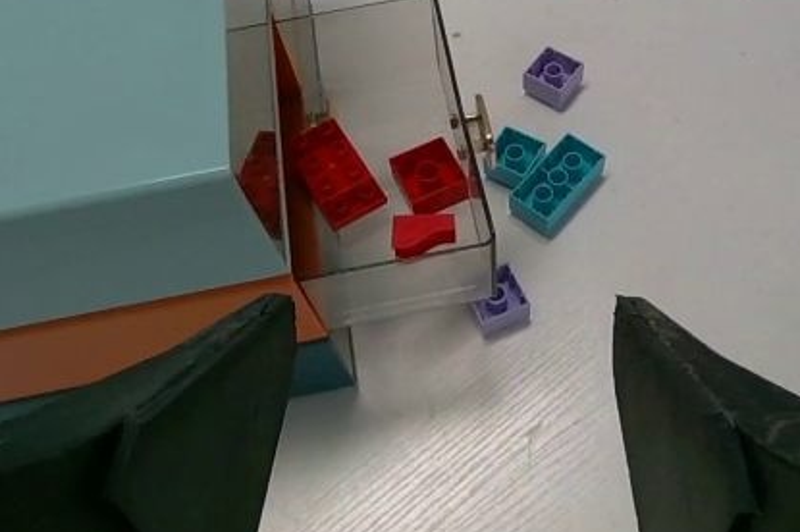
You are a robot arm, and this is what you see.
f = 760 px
Prompt: Give the depth of the lavender plastic brick at <554, 76> relative to the camera.
Response: Approx. 54.8 cm.

Prompt: the red two-by-four studded plastic brick at <326, 160>, width
Response: Approx. 3.1 cm.

Prompt: is the teal plastic brick at <550, 195> thinner than 2 cm across
Write 1 for yes and 0 for no.
Response: 0

Prompt: need width of the lavender plastic brick at <554, 76>
Response: Approx. 3.7 cm.

Prompt: The red two-by-four studded plastic brick at <326, 160> vs the teal plastic brick at <550, 195>, which is nearer the lens?
Response: The red two-by-four studded plastic brick.

